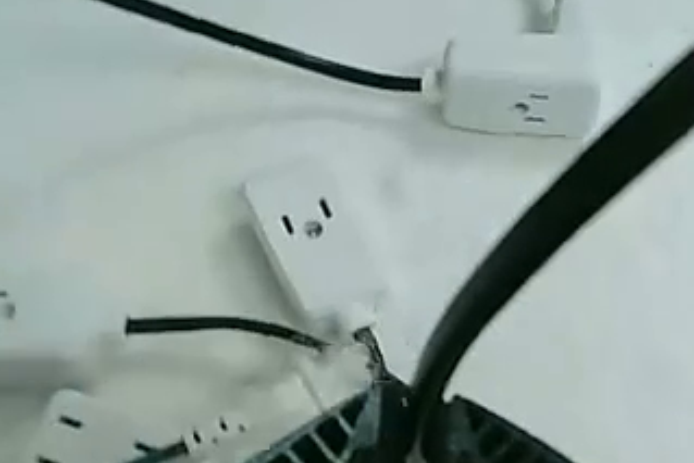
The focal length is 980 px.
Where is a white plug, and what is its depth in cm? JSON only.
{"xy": [310, 227], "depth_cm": 28.0}
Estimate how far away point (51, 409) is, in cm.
25.5
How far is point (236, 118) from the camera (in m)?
0.316
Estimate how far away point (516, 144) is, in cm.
31.4
